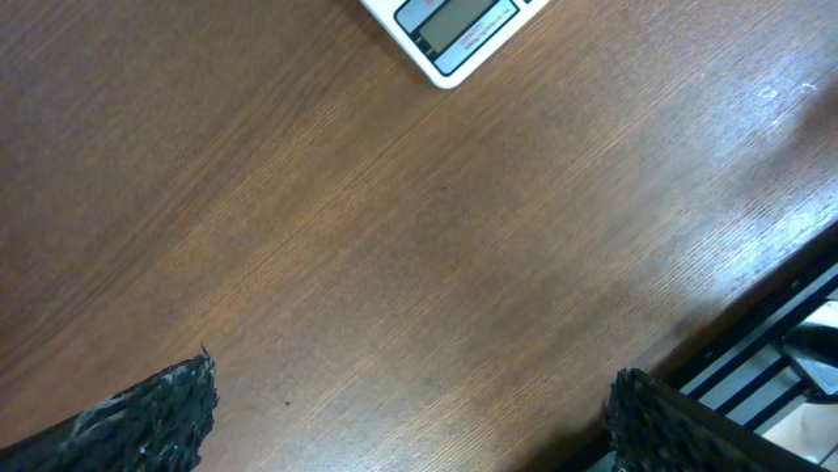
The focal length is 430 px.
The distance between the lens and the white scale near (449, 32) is 287 millimeters.
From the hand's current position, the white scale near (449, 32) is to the right.
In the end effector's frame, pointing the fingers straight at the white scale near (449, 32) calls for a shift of 21 millimeters right and 70 millimeters up.
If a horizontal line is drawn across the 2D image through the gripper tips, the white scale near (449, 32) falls above it.
